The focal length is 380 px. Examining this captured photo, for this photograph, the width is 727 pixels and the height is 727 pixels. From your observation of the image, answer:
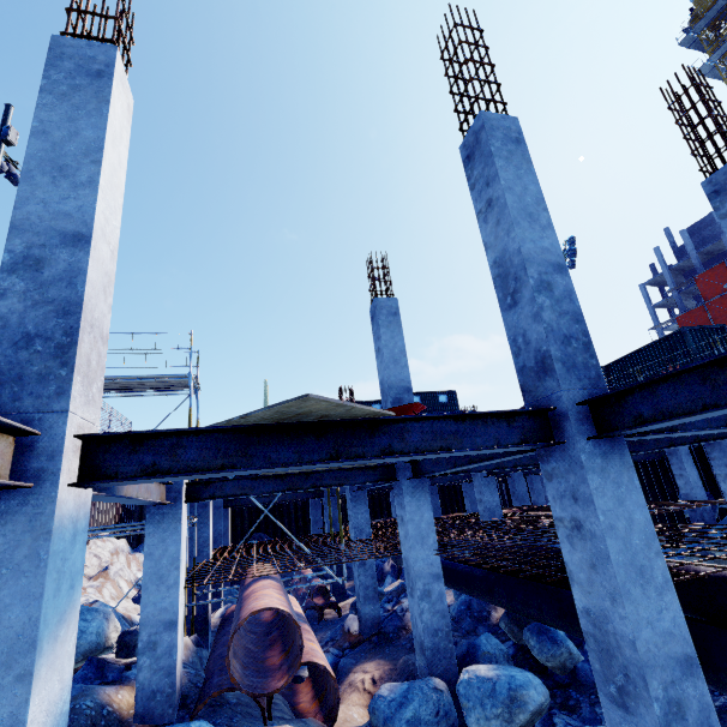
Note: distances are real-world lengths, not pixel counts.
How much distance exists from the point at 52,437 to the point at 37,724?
5.71 feet

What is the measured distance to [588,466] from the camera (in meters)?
3.77

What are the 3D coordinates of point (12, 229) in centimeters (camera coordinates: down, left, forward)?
(-110, 290, 314)

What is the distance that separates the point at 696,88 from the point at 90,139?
33.1ft

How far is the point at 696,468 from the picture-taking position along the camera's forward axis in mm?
18788

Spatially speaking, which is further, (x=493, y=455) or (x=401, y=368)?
(x=401, y=368)

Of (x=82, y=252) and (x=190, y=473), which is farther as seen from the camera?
(x=82, y=252)

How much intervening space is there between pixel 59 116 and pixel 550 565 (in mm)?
9730

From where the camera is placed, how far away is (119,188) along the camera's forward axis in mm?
4041

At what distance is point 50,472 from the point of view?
2.62 m

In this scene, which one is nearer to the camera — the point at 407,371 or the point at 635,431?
the point at 635,431

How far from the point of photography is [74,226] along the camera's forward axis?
10.8 feet

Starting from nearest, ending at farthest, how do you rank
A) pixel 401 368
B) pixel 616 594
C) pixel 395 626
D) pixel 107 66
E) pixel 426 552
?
pixel 616 594, pixel 107 66, pixel 426 552, pixel 401 368, pixel 395 626

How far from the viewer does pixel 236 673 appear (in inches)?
251

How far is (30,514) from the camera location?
2502mm

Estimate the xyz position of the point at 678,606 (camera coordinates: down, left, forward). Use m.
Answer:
(2.21, -2.85, 3.49)

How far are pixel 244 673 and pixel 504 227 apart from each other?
27.6ft

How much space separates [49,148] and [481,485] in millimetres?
14427

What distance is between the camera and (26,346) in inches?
113

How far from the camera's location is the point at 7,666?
87.2 inches

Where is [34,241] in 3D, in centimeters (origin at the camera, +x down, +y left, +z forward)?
(-100, 273, 315)

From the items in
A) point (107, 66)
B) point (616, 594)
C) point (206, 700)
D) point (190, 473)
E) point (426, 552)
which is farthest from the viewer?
point (426, 552)

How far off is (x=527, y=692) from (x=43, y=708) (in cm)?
628
